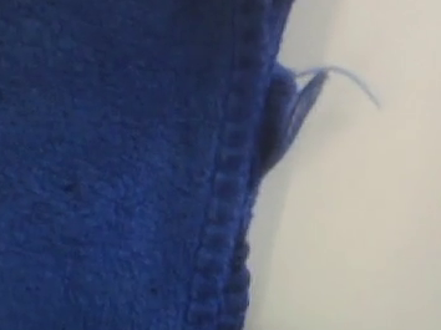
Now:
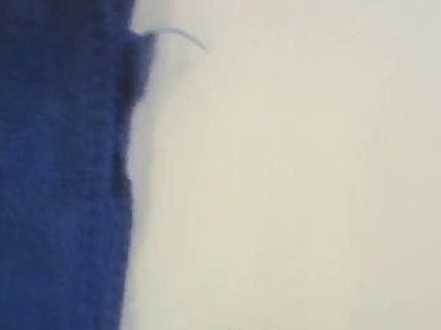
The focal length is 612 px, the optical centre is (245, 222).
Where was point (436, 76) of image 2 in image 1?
out of view
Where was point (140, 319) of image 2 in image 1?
out of view
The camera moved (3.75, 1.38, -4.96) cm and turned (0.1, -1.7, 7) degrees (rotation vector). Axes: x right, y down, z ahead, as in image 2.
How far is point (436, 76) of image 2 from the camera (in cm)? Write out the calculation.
In image 1: out of view, so can't triangulate
Depth by eye ≈ 16.6 cm
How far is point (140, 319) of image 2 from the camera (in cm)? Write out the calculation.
In image 1: out of view, so can't triangulate
Depth by eye ≈ 17.4 cm
